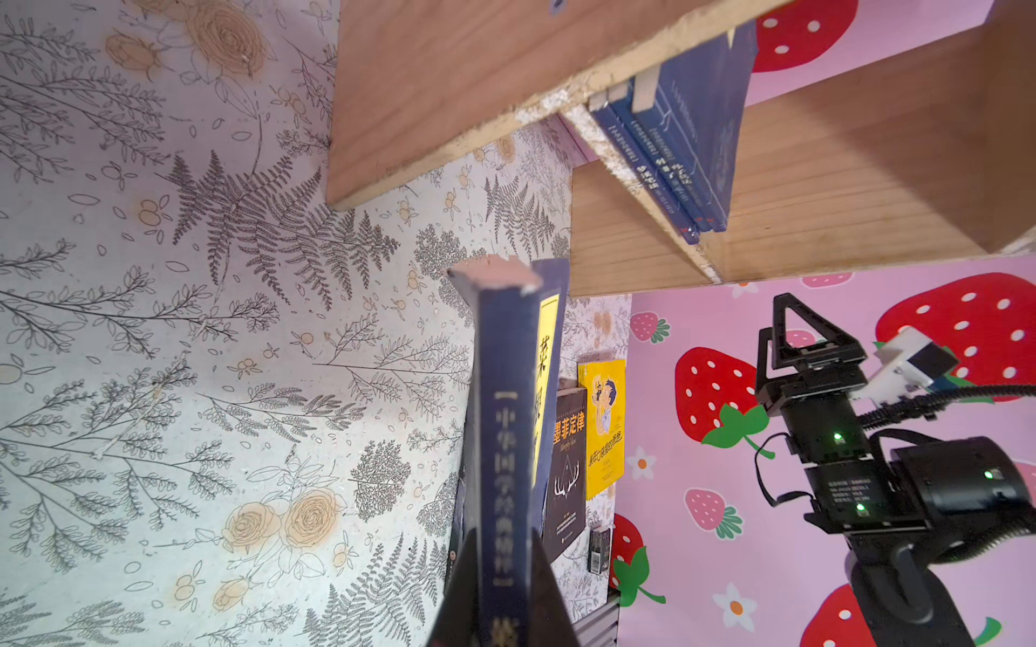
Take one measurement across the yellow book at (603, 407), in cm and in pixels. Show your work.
Real span ≈ 20.6 cm
Edges: (601, 362), (609, 485)
Span in pixels = √((609 − 601)² + (485 − 362)²) = 123 px
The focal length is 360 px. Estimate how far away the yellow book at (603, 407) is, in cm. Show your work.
Distance = focal length × real span / span in pixels = 360 × 20.6 / 123 = 60.3 cm
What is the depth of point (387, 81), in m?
0.235
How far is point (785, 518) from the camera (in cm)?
59.1
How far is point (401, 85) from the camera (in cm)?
22.4
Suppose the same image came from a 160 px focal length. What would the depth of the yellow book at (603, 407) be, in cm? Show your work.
Distance = focal length × real span / span in pixels = 160 × 20.6 / 123 = 26.8 cm
